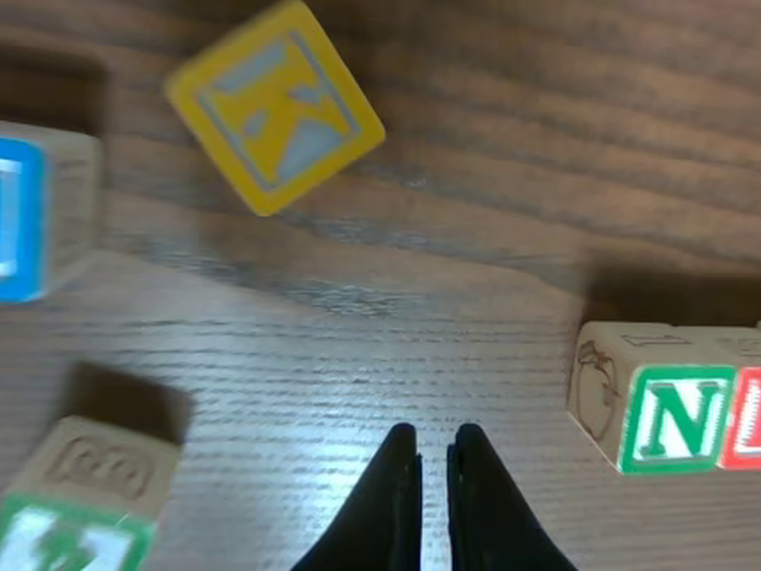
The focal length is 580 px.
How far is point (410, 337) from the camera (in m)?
0.156
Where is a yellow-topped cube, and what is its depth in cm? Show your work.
Position in the image: (266, 94)
Edge pixels: (227, 36), (323, 180)
Apparent span = √((323 − 227)² + (180 − 36)²) = 173 px
True span ≈ 3.1 cm
Distance = focal length × true span / apparent span = 580 × 3.1 / 173 = 10.4 cm
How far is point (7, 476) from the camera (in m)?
0.142
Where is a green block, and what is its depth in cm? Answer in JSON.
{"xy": [680, 392], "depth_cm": 14.2}
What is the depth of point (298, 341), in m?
0.150
